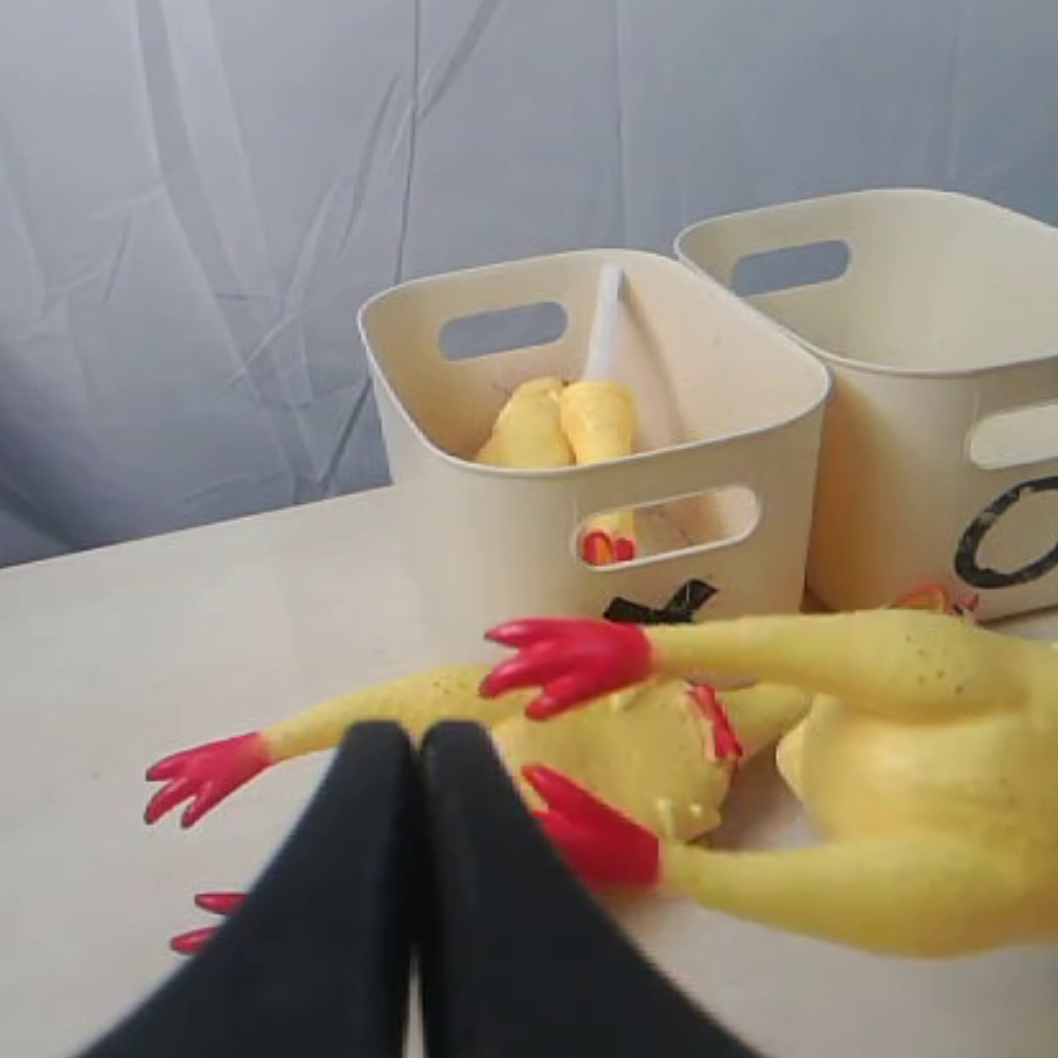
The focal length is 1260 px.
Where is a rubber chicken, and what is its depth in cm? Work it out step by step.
Pixel: (1005, 787)
Opposite edges: (855, 613), (855, 946)
Apparent size = 946 - 613 = 333 px
Actual size ≈ 7.9 cm
Distance from the camera = focal length · actual size / apparent size = 1260 · 7.9 / 333 = 29.9 cm
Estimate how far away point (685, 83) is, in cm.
86.5
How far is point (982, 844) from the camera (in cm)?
29.8
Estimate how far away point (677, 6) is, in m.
0.836
